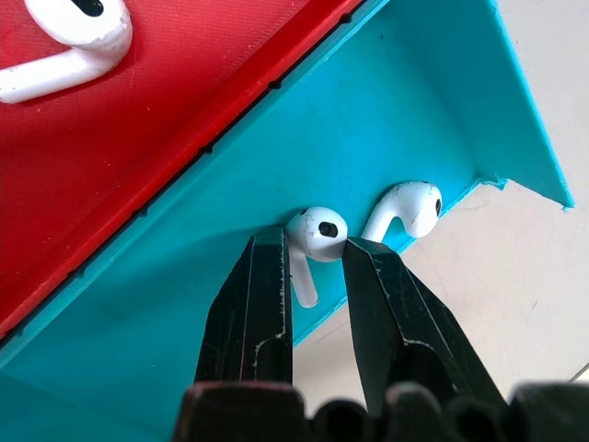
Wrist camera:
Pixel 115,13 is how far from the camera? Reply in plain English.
Pixel 115,13 is at a depth of 0.070 meters.
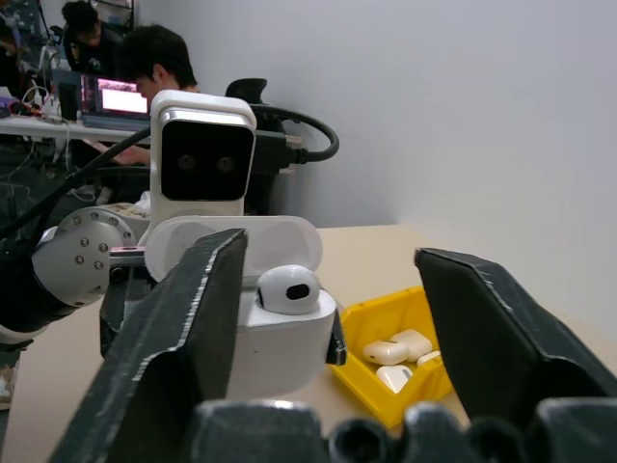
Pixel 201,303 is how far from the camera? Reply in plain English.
Pixel 201,303 is at a depth of 0.063 meters.
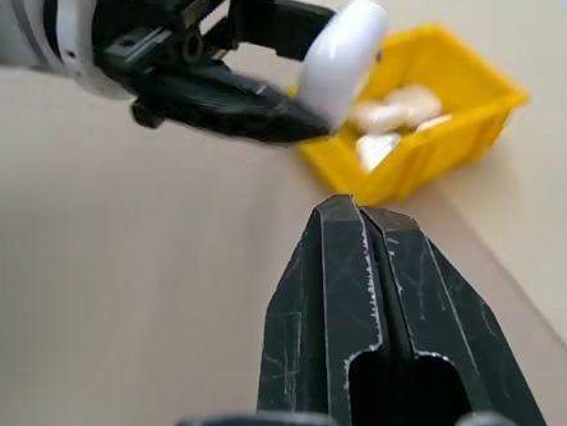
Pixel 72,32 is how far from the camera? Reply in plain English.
Pixel 72,32 is at a depth of 0.211 meters.
